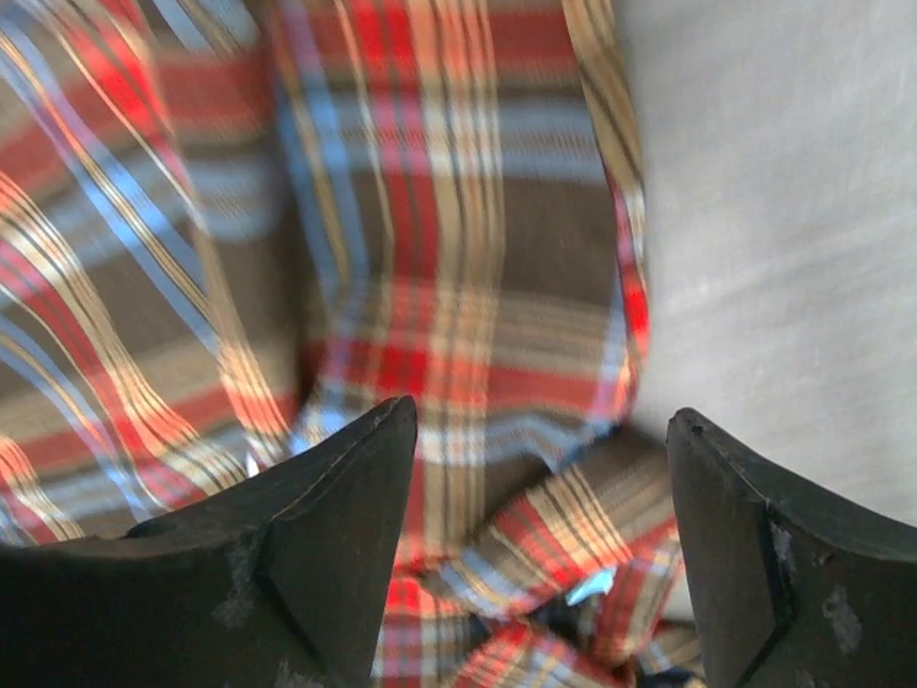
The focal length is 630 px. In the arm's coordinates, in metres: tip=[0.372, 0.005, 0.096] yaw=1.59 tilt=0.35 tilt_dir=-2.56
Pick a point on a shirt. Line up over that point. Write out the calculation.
Shirt: at (287, 189)
Where the gripper would land: (587, 264)
Error right in the picture ≈ -0.104 m
Error up in the picture ≈ 0.021 m
Picture right, in the arm's axes = (cos(yaw), sin(yaw)) = (cos(1.59), sin(1.59)) = (-0.019, 1.000)
Picture up, in the arm's axes = (-sin(yaw), cos(yaw)) = (-1.000, -0.019)
Move = error right × picture right + error up × picture up = -0.104 × (-0.019, 1.000) + 0.021 × (-1.000, -0.019) = (-0.019, -0.104) m
Target = tip + move = (0.372, 0.005) + (-0.019, -0.104) = (0.353, -0.099) m
Length of the move = √((-0.019)² + (-0.104)²) = 0.106 m
Lined up to begin with (within 0.02 m)? 0.106 ≥ 0.02, so no
